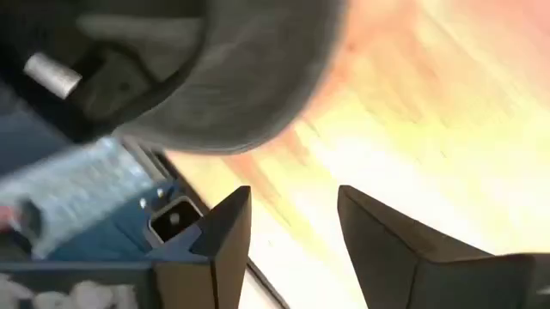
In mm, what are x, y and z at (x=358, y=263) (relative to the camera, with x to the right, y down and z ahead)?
(27, 35, 88)

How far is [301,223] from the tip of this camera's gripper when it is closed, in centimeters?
10.0

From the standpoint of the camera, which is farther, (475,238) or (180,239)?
(475,238)

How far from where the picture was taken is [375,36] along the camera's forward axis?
12.2cm

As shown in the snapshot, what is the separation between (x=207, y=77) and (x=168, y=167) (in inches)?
5.60

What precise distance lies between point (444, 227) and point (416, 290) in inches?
3.95

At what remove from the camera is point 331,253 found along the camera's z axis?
7.91 inches

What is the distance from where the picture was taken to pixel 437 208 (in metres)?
0.140

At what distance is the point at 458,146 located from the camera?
0.123m

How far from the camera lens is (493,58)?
0.102m

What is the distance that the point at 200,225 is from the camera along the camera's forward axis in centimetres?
7.1

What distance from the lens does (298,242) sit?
0.215m

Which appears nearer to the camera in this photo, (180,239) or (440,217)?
(180,239)

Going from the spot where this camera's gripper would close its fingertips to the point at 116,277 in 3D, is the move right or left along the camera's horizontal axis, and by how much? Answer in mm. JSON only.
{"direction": "left", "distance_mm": 30}

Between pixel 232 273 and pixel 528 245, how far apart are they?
0.134 m

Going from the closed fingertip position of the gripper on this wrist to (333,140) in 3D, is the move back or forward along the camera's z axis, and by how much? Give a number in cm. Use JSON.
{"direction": "forward", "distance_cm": 4.8}

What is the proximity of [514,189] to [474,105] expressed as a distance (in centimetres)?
4.1

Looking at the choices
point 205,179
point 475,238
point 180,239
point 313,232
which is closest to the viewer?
point 180,239

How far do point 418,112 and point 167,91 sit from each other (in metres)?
0.143

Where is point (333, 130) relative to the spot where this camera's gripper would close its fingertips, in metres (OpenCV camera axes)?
(0.022, -0.032, 0.045)

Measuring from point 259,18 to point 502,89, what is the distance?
0.358 ft

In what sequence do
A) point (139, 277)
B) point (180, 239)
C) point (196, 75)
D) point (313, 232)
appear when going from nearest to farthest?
1. point (139, 277)
2. point (180, 239)
3. point (196, 75)
4. point (313, 232)

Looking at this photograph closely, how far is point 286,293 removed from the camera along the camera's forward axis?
256 millimetres

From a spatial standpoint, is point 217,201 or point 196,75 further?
point 217,201

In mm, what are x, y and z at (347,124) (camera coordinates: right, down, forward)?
(39, -16, 148)

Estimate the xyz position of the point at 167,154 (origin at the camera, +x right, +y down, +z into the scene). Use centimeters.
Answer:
(-10.2, -0.1, 26.7)

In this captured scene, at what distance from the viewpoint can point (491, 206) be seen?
0.125m
